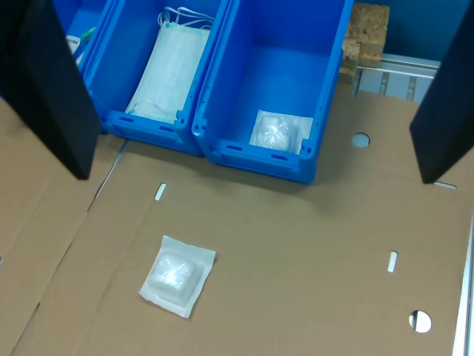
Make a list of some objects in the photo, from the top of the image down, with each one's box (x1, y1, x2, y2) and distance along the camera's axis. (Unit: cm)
1. blue plastic bin: [193, 0, 353, 183], 68.8 cm
2. blue plastic bin: [84, 0, 228, 156], 63.9 cm
3. wooden block: [346, 3, 390, 55], 70.2 cm
4. white face mask: [125, 7, 212, 124], 67.4 cm
5. wooden block: [341, 39, 360, 69], 68.4 cm
6. wooden block: [358, 53, 381, 68], 70.0 cm
7. wooden block: [338, 67, 356, 84], 68.5 cm
8. white sealed medical package: [249, 110, 313, 154], 61.6 cm
9. white sealed medical package: [139, 236, 216, 318], 54.3 cm

